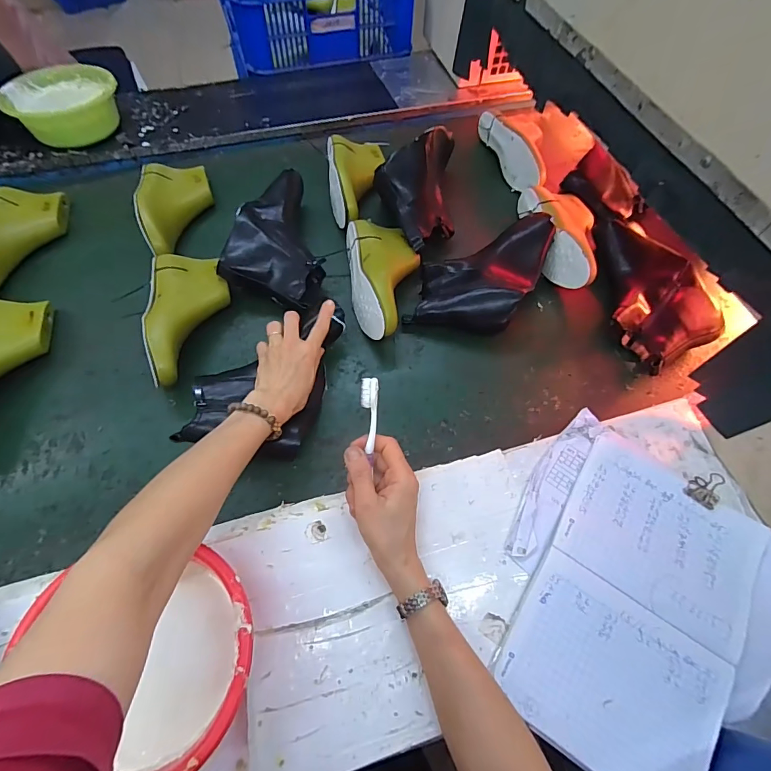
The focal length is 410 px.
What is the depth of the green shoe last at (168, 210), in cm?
69.3
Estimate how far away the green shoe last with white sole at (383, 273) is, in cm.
63.4
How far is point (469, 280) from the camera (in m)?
0.61
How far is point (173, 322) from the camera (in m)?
0.55
